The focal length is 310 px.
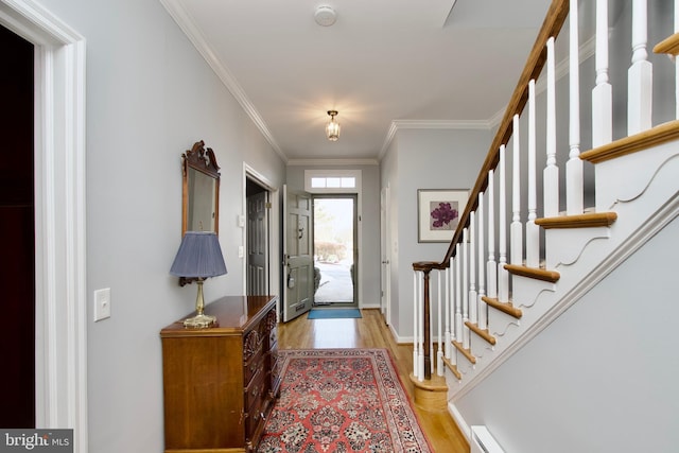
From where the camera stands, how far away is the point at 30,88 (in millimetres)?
1142

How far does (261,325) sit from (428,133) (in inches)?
115

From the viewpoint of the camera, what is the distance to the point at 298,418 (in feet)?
7.24

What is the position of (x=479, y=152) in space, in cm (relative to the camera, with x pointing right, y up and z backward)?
(169, 90, -375)

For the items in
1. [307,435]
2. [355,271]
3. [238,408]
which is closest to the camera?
[238,408]

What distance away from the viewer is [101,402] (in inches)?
47.2

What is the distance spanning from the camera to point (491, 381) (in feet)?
5.34

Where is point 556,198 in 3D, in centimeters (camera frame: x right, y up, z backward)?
(81, 10, -116)

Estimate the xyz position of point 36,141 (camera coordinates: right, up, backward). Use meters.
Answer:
(-1.00, 0.28, -1.03)

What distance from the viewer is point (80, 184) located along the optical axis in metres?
1.08

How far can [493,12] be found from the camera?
2.00m

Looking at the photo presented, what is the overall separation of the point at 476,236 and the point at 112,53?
327 centimetres

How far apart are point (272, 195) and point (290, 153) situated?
0.92 m

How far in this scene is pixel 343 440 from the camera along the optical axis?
197cm

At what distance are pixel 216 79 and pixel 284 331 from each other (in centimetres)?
312

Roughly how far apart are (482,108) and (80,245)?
11.8 feet

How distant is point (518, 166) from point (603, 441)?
1027mm

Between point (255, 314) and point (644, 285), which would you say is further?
point (255, 314)

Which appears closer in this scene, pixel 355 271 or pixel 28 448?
pixel 28 448

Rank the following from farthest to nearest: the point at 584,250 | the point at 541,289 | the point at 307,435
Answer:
the point at 307,435, the point at 541,289, the point at 584,250

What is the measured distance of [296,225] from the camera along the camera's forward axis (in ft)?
15.9

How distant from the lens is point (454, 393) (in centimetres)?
209

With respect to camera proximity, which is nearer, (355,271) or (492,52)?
(492,52)
